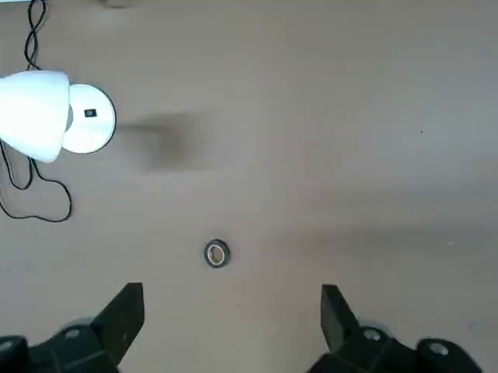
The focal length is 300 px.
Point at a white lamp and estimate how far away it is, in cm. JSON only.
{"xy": [49, 114], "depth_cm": 33.2}
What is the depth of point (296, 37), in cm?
57.5
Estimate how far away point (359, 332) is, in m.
0.098
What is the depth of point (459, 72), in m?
0.558
